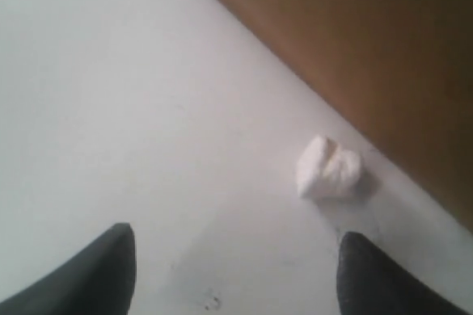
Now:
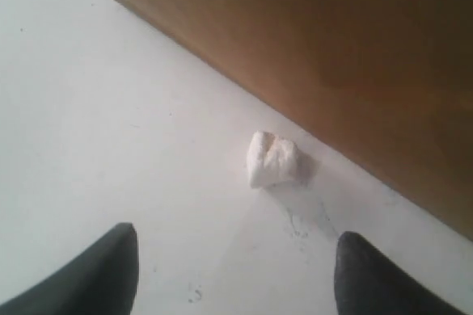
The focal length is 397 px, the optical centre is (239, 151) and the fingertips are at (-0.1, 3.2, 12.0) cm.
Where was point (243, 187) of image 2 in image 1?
[288, 195]
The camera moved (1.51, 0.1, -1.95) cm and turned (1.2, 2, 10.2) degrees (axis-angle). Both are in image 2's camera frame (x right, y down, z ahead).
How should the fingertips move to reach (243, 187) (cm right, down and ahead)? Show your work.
Same point in image 1: (288, 195)
Lens distortion: small
Corrected for the turn = (288, 195) rotated by (-1.2, -2, -10.2) degrees = (282, 195)
Parallax in x = 282 - 243 = 39 px
Pixels from centre = 282 - 239 = 43 px
Depth = (focal length * move right - pixels from centre * move ahead) / parallax = (397 * 1.51 - 43 * (-1.95)) / 39 = (599.47 - (-83.85)) / 39 = 683.32 / 39 = 17.5 cm
Right of the camera = (x - centre x) * depth / focal length = (243 - 239) * 17.5 / 397 = 0.2 cm
Down from the camera = (y - centre y) * depth / focal length = (187 - 151) * 17.5 / 397 = 1.6 cm
From the fingertips = (right, down, depth) - fingertips = (0.2, 1.6, 17.5) - (-0.1, 3.2, 12.0) = (0.3, -1.6, 5.5) cm
Between the fingers? no
